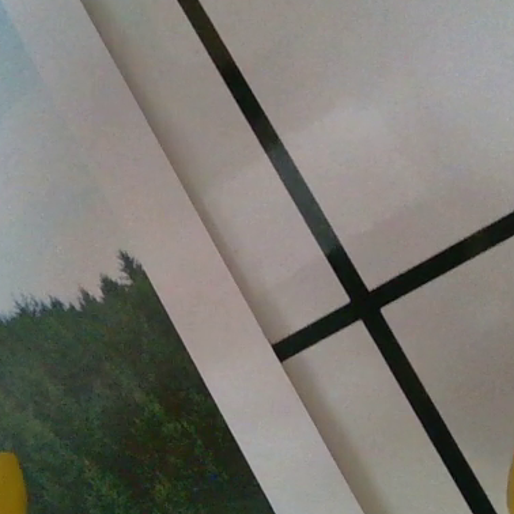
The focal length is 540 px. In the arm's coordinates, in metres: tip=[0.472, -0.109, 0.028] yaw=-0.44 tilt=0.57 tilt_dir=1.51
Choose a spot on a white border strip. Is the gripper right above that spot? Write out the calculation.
White border strip: at (316, 507)
Spot straight below the gripper: (277, 458)
Gap right in the picture ~ 0.008 m
Gap up in the picture ~ -0.010 m
Picture right, in the arm's axes = (cos(yaw), sin(yaw)) = (cos(-0.44), sin(-0.44)) = (0.905, -0.426)
Picture up, in the arm's axes = (-sin(yaw), cos(yaw)) = (0.426, 0.905)
Move = gap right * picture right + gap up * picture up = 0.008 * (0.905, -0.426) + (-0.010) * (0.426, 0.905) = (0.003, -0.012) m
New position = tip + move = (0.472, -0.109) + (0.003, -0.012) = (0.475, -0.121) m
Length of the move = sqrt(0.003**2 + (-0.012)**2) = 0.012 m
Lined up (within 0.02 m)? 0.012 < 0.02, so yes
